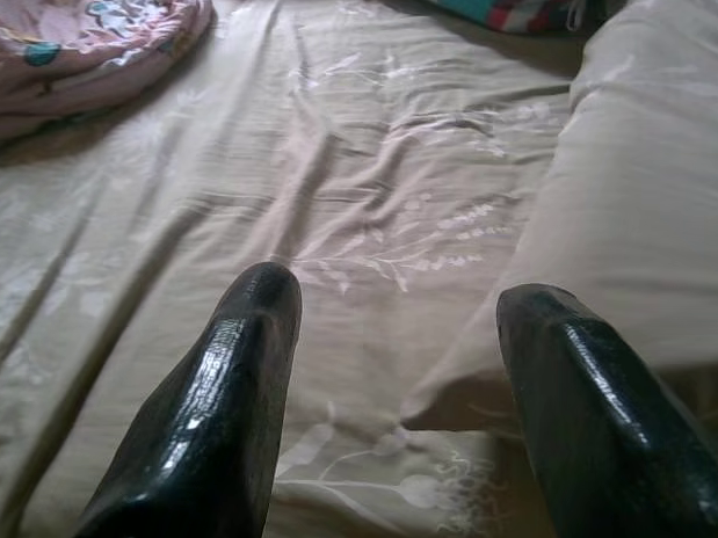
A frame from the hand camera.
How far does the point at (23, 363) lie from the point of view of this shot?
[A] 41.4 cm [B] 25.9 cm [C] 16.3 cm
[A] 41.4 cm
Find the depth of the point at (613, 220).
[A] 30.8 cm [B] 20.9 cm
[A] 30.8 cm
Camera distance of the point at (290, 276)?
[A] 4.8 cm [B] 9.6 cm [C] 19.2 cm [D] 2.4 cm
[B] 9.6 cm
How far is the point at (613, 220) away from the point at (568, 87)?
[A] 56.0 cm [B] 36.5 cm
[B] 36.5 cm
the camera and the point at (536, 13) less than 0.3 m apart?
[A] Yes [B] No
[B] No
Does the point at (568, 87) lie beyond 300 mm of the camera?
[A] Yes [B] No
[A] Yes
